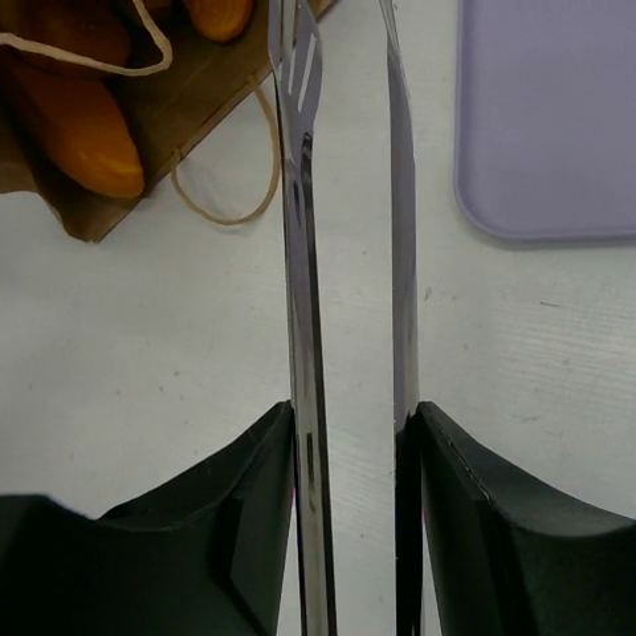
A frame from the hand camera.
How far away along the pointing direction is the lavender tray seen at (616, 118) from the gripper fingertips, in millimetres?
166 millimetres
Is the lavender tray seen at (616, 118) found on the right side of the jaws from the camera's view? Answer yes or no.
yes
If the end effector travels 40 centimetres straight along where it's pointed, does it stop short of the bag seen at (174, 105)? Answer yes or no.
no
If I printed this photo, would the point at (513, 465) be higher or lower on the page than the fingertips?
lower
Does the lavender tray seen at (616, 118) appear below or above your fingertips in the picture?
above
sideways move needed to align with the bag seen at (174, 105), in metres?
left: 0.131 metres
